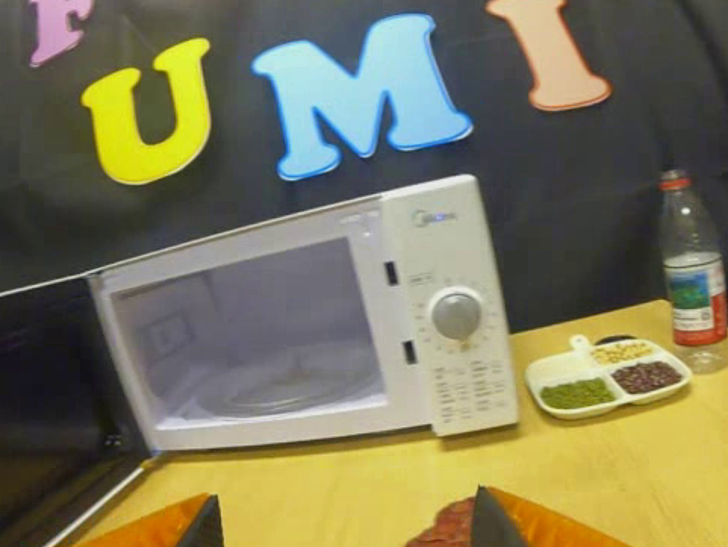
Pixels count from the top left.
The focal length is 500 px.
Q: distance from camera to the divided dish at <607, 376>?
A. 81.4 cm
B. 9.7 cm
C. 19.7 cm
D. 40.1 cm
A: D
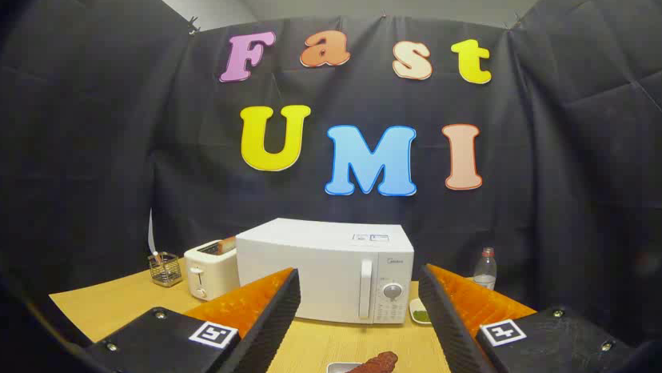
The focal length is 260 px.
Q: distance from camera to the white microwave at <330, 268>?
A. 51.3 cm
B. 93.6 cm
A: A
